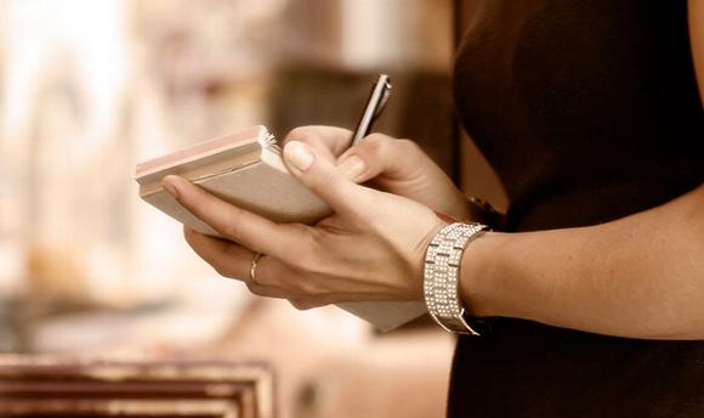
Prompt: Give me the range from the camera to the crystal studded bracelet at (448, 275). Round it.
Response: Roughly 92 cm.

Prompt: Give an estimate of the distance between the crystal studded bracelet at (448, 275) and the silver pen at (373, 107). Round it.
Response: That's roughly 16 cm.

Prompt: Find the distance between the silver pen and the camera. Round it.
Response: 103 cm or so.

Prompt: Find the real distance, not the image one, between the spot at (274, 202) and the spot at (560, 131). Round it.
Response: About 17 cm apart.

